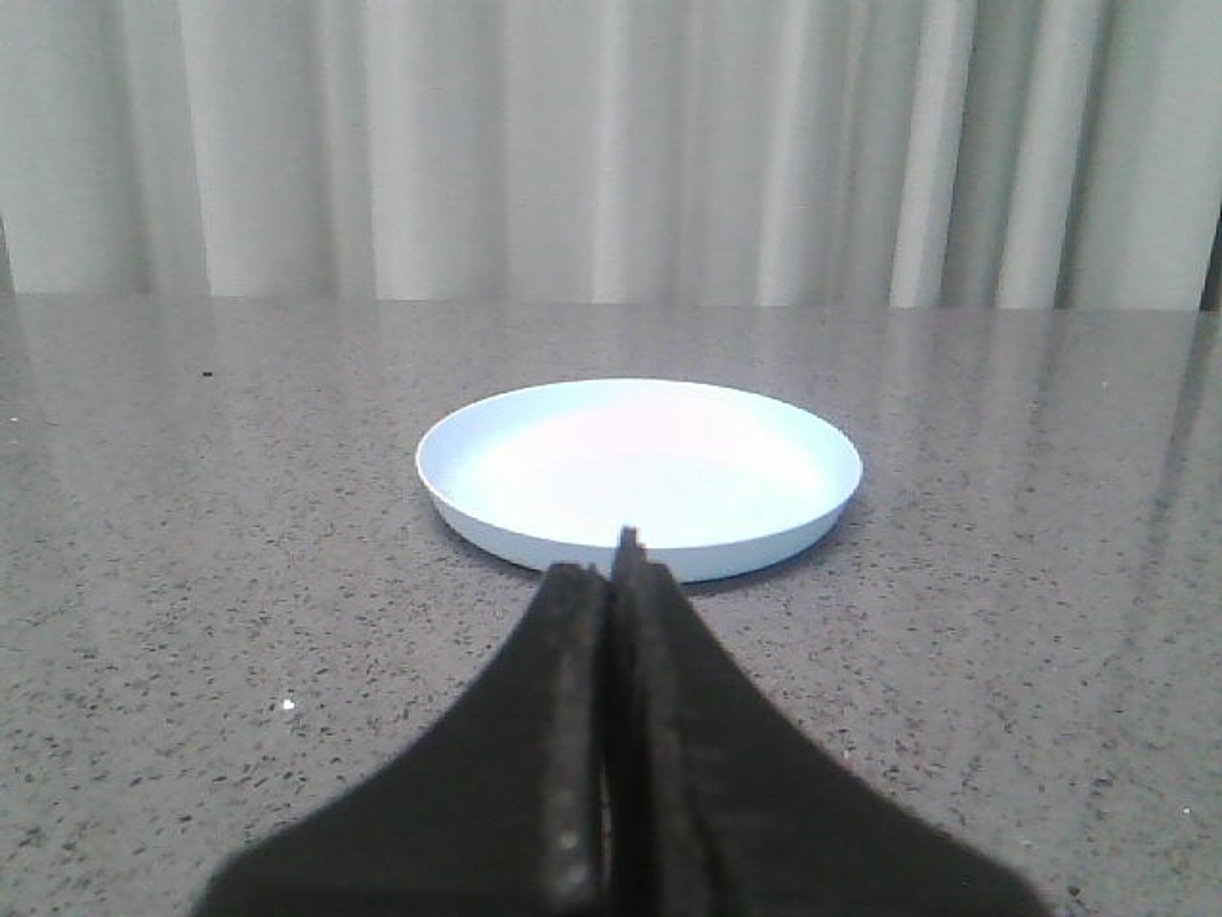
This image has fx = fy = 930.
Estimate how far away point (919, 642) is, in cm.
29.6
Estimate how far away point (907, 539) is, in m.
0.365
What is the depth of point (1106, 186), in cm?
74.9
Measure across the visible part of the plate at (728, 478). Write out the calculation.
Actual size ≈ 17.4 cm
Edge pixels: (416, 458), (850, 496)
Apparent size = √((850 − 416)² + (496 − 458)²) = 436 px
